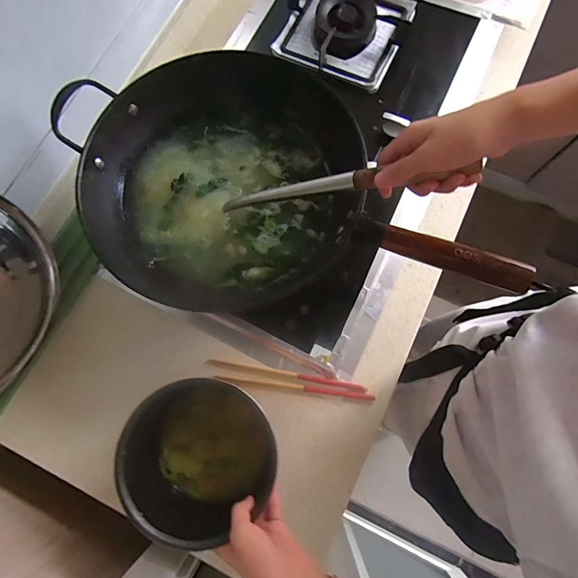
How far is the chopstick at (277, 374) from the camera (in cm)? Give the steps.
Opposite edges: (207, 361), (367, 389)
True span ≈ 24.3 cm
Span in pixels = √((367 − 207)² + (389 − 361)²) = 162 px
Focal length ≈ 370 px
Distance = focal length × true span / span in pixels = 370 × 24.3 / 162 = 55.5 cm
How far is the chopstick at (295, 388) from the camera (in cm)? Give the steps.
Opposite edges: (216, 377), (375, 398)
True span ≈ 23.9 cm
Span in pixels = √((375 − 216)² + (398 − 377)²) = 160 px
Distance = focal length × true span / span in pixels = 370 × 23.9 / 160 = 55.3 cm
